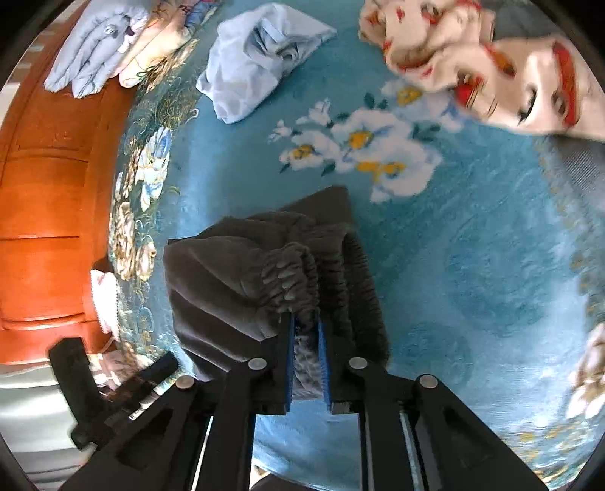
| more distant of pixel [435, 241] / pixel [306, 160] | pixel [306, 160] |
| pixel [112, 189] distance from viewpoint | 58.3 cm |
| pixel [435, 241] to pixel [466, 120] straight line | 12.3 cm |
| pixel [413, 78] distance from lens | 13.8 cm |
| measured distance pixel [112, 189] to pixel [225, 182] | 64.6 cm |
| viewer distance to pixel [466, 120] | 14.5 cm |
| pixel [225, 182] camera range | 29.7 cm |
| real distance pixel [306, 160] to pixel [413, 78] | 14.4 cm |
